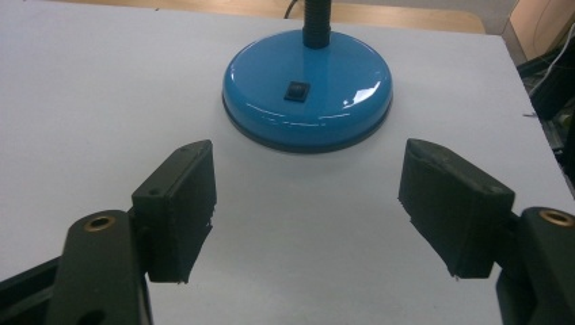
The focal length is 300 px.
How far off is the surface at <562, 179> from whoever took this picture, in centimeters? Somewhere near 19.8 centimeters.
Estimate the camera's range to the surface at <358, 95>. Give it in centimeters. About 22.0 centimeters.
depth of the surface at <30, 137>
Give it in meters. Depth: 0.234 meters.
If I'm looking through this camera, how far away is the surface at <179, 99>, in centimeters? 25.8 centimeters.
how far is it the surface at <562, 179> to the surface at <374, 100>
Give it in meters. Straight line: 0.135 meters.
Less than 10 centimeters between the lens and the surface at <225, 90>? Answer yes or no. no
